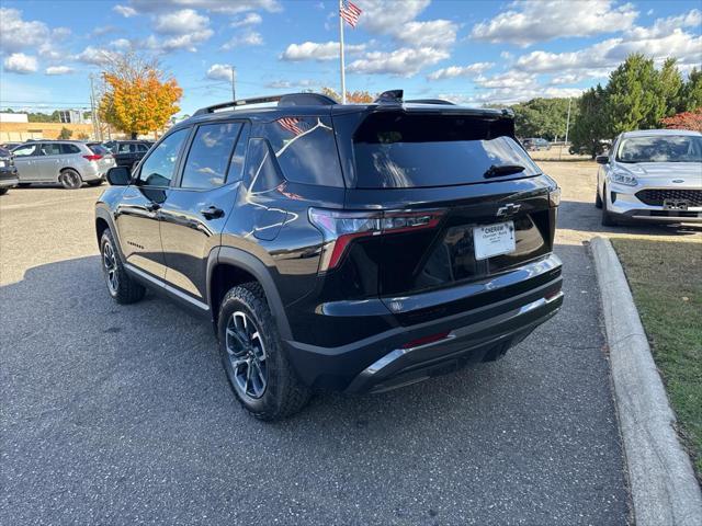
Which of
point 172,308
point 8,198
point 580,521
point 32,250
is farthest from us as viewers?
point 8,198

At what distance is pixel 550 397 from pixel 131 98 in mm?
39002

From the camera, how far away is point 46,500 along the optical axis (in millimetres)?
2373

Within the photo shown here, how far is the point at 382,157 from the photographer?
237cm

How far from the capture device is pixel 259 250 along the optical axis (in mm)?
2586

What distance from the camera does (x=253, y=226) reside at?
2641mm

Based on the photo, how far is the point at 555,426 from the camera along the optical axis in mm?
2828

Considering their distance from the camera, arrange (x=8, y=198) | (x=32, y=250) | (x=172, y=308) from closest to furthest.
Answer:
1. (x=172, y=308)
2. (x=32, y=250)
3. (x=8, y=198)

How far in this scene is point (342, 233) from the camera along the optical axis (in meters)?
2.19

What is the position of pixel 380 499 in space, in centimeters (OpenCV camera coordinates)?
(14, 113, 233)

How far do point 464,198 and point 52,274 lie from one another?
5970mm

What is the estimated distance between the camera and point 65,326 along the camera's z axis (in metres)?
4.57

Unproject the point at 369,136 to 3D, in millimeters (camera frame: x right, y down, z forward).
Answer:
(89, -621, 2396)

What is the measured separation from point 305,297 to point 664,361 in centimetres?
248

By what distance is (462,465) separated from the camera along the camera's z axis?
2.54 metres

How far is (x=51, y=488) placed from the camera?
246 cm

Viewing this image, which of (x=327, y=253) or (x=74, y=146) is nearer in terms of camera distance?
(x=327, y=253)

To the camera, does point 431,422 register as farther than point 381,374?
Yes

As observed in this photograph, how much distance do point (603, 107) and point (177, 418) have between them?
32.8m

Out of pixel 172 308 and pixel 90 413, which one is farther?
pixel 172 308

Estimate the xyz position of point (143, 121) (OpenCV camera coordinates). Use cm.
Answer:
(-1538, -1051, 3616)

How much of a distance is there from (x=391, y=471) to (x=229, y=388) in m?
1.35

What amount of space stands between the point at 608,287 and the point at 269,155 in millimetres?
3784
